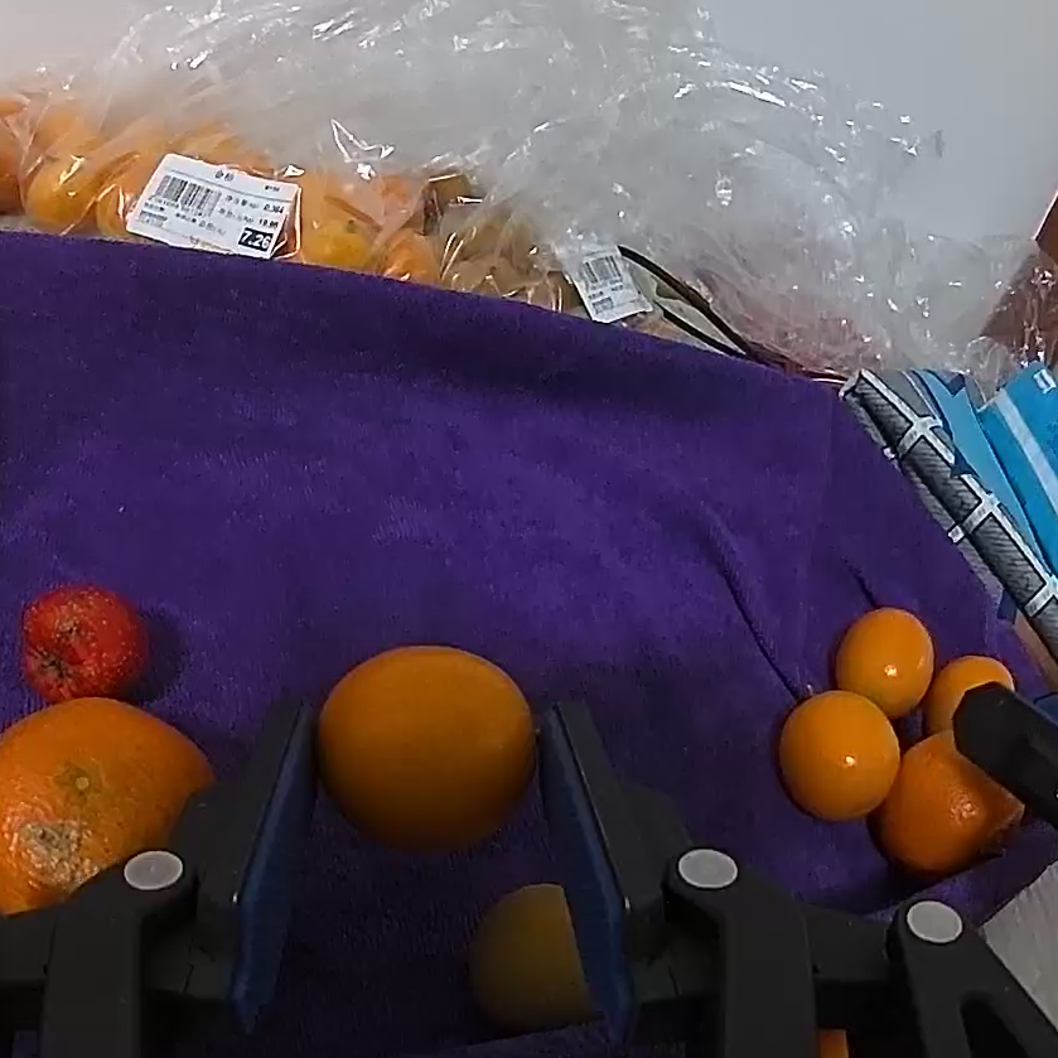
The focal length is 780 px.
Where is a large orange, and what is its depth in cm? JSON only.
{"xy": [423, 740], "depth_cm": 10.7}
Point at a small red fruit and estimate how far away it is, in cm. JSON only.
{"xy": [78, 632], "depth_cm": 12.6}
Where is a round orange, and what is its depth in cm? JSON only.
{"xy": [78, 786], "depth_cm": 9.6}
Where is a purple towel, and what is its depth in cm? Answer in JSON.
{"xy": [317, 473], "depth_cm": 20.4}
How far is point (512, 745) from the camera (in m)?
0.11
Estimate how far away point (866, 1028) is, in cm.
6.2
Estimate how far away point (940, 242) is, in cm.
45.3
